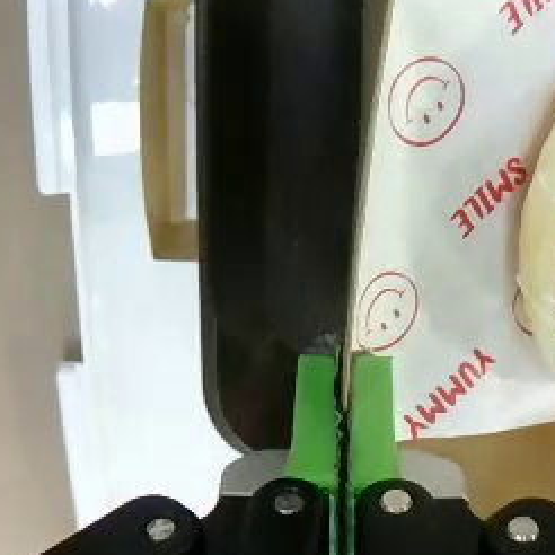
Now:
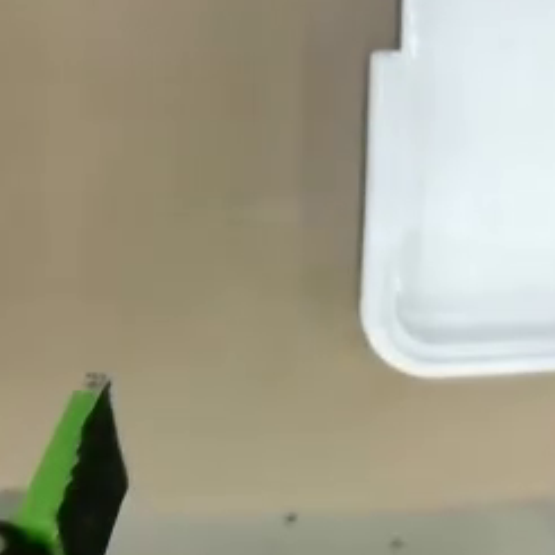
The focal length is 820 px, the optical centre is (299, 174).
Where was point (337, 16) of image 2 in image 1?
[34, 320]
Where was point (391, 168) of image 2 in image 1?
[89, 449]
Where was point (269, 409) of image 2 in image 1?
out of view
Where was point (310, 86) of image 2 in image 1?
[19, 375]
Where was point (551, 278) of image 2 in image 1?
hidden
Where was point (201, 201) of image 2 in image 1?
out of view
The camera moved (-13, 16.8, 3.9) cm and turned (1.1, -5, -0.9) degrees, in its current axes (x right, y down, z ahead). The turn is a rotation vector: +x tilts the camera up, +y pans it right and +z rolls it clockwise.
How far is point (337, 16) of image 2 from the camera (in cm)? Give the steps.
Same point in image 1: (34, 320)
Lens distortion: too large to triangulate
Depth: about 40.9 cm
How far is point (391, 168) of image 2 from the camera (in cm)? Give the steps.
Same point in image 1: (89, 449)
Lens distortion: too large to triangulate
Depth: about 40.9 cm
